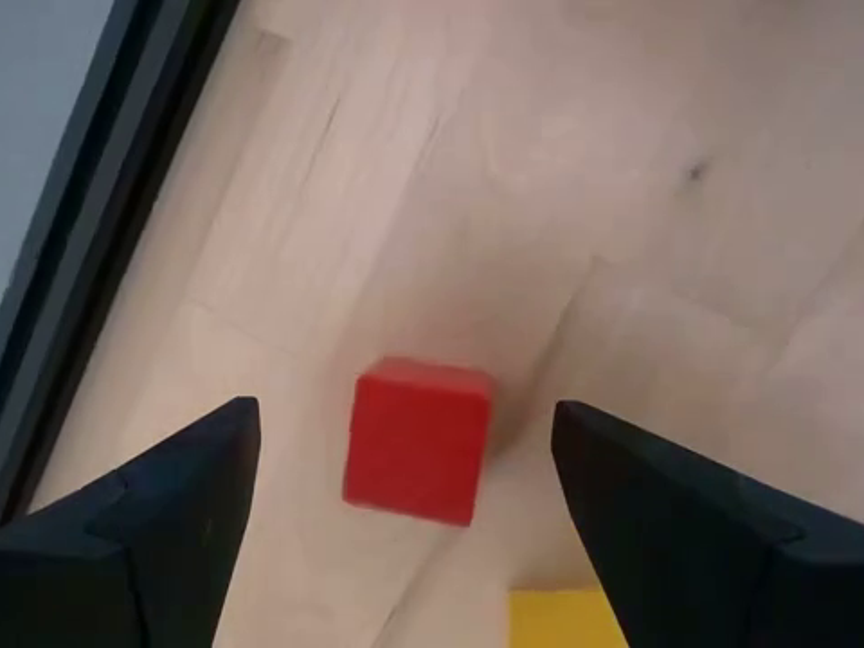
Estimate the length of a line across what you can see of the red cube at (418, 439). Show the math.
Actual span ≈ 2.8 cm
Opposite edges: (349, 428), (484, 451)
Span in pixels = √((484 - 349)² + (451 - 428)²) = 137 px
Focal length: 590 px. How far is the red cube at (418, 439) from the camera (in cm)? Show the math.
Depth = focal length · actual span / span in pixels = 590 · 2.8 / 137 = 12.1 cm
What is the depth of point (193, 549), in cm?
7.5
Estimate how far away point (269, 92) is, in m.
0.154
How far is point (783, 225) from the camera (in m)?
0.130
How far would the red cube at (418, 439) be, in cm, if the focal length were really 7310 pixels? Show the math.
Depth = focal length · actual span / span in pixels = 7310 · 2.8 / 137 = 149.4 cm
